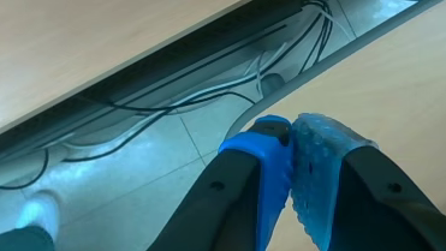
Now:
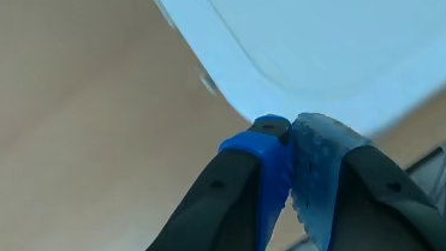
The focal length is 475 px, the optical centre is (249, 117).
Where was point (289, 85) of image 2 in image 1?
out of view
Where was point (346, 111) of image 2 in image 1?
out of view
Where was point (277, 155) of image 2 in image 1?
on the gripper
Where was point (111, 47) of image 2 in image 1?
out of view
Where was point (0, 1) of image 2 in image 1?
out of view
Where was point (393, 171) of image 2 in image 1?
on the gripper
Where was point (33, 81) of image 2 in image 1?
out of view
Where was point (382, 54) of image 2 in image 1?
out of view
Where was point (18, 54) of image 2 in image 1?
out of view
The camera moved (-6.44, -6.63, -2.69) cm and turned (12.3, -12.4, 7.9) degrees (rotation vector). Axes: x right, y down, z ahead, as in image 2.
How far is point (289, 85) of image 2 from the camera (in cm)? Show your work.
In image 1: out of view, so can't triangulate
Depth by eye ~ 21.7 cm
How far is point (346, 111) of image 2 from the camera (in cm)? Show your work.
In image 1: out of view, so can't triangulate
Depth by eye ~ 21.2 cm
